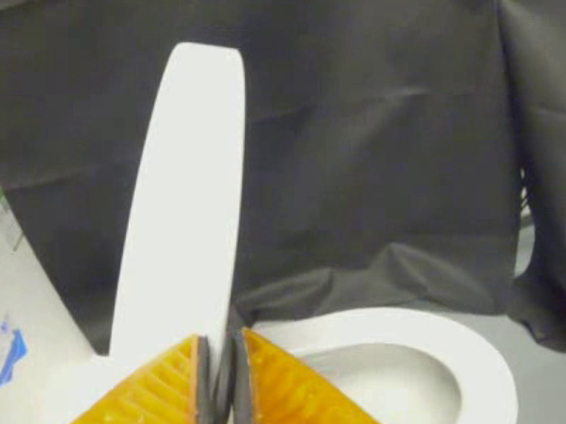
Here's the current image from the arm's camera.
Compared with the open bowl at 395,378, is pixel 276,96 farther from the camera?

yes

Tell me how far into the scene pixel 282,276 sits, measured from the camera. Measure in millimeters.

around 1174 mm

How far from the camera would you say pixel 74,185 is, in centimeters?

around 90 cm

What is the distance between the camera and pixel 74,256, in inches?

around 39 in

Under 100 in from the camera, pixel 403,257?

yes

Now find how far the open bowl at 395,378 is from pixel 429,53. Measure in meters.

around 0.75 m

